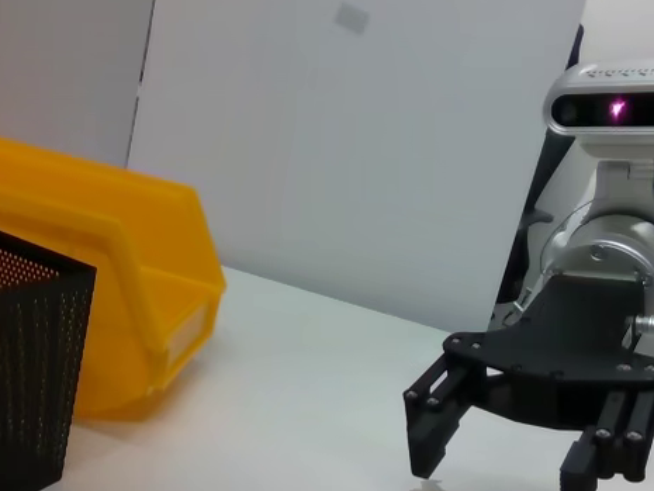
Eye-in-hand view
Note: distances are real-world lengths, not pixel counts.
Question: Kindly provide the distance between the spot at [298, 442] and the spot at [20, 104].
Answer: 36.2 cm

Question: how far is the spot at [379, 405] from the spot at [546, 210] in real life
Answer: 210.5 cm

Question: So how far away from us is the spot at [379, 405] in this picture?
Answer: 60.0 cm

